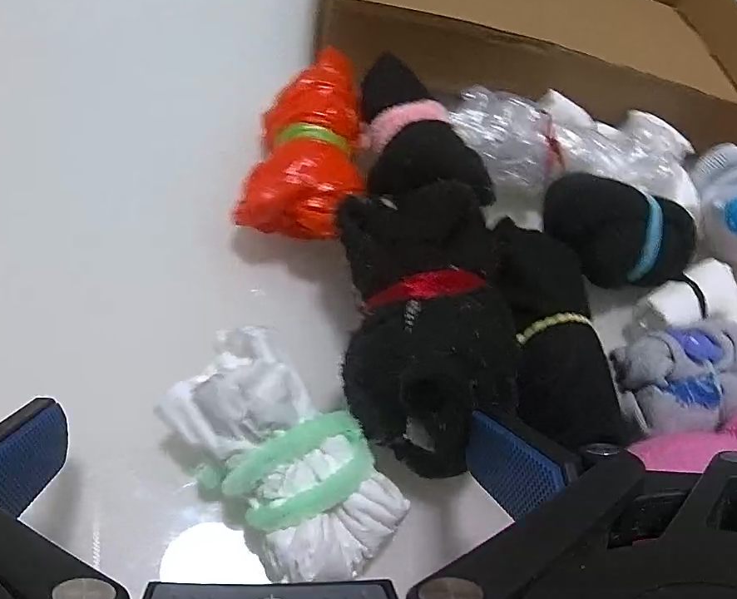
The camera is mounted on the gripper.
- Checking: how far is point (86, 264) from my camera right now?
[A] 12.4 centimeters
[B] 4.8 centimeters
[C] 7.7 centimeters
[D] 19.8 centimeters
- [D]
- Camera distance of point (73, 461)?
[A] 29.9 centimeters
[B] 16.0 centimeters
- [B]
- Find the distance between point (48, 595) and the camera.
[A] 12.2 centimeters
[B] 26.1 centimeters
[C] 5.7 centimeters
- [C]
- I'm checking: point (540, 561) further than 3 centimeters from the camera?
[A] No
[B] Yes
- [B]
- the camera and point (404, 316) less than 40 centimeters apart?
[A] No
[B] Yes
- [B]
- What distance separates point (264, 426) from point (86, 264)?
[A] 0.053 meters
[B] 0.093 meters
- [B]
